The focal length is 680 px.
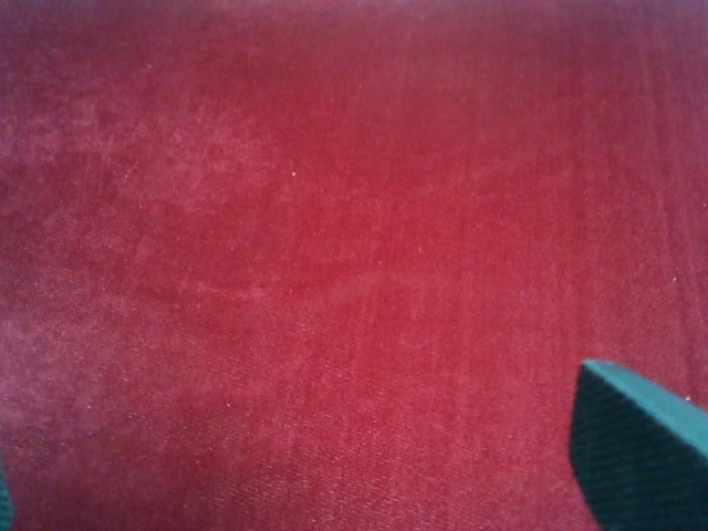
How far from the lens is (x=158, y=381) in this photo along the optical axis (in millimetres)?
394

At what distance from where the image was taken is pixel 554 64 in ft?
1.803

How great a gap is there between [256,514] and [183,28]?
41.2 centimetres

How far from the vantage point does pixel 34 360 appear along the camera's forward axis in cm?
40.1

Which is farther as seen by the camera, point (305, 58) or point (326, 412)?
point (305, 58)

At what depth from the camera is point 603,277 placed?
435 millimetres

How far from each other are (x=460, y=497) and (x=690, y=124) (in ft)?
1.107

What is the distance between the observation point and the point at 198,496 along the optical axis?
358 mm

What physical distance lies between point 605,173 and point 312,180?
20.8 centimetres

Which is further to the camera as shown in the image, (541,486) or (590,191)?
(590,191)

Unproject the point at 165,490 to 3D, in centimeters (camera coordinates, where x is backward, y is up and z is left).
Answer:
(-36.0, -11.1, 10.3)

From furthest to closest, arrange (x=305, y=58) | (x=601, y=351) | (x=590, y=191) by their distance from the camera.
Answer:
(x=305, y=58) > (x=590, y=191) > (x=601, y=351)

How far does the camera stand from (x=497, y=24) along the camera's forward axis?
578 mm

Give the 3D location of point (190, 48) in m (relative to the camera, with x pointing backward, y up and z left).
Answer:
(-0.562, 0.190, 0.139)

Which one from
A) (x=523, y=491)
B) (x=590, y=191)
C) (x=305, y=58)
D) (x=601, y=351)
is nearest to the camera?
(x=523, y=491)

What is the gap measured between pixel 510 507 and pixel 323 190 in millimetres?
240

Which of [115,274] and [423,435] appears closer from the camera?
[423,435]

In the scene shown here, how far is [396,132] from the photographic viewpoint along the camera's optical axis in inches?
19.93

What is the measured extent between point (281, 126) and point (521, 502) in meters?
0.312

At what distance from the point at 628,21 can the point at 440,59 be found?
0.171m

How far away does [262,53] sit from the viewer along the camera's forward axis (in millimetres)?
558

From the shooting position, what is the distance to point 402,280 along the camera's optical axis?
1.421 ft

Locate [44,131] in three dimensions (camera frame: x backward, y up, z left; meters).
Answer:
(-0.505, 0.109, 0.233)
